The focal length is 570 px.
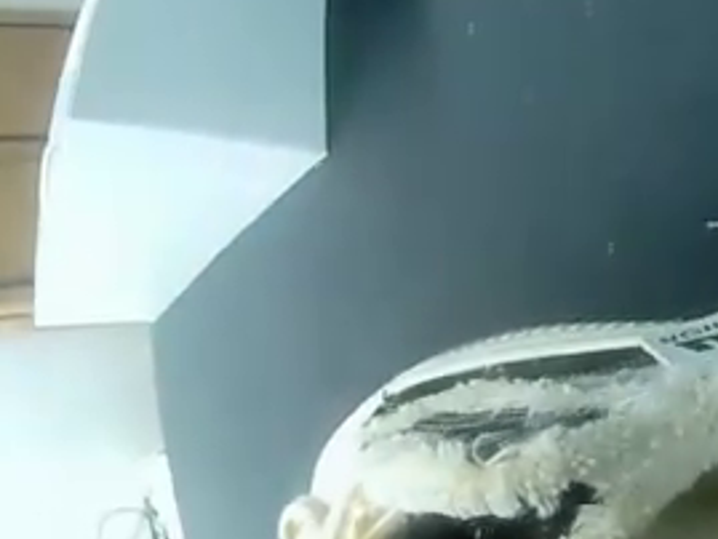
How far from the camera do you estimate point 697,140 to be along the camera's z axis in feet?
0.540

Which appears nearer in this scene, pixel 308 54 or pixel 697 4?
pixel 697 4

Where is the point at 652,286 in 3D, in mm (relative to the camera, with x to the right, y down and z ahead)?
(98, 5, 172)

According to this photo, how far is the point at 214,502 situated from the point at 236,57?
1.255ft

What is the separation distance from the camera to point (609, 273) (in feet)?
0.615

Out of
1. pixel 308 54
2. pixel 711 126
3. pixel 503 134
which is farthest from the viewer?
pixel 308 54

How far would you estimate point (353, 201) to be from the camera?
34.1cm

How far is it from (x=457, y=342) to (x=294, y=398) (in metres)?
0.157

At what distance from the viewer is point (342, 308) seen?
1.095 ft

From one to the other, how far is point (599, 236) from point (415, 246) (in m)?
0.110

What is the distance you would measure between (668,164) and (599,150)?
3.2cm

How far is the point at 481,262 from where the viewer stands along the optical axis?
245mm

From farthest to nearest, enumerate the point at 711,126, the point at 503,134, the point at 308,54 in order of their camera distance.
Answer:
the point at 308,54
the point at 503,134
the point at 711,126

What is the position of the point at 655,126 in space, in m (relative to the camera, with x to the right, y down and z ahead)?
(0.104, -0.055, 0.181)

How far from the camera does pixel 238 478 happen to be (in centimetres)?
44.2

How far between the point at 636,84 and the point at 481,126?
0.275 ft

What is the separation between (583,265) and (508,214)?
0.047 meters

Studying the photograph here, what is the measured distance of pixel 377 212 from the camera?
319 millimetres

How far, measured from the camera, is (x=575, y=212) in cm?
20.5

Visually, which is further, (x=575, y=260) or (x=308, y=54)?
(x=308, y=54)

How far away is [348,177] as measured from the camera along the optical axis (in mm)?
352

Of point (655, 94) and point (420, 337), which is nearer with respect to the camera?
point (655, 94)

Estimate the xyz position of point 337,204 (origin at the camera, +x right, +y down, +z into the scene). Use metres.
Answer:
(-0.014, -0.041, 0.357)
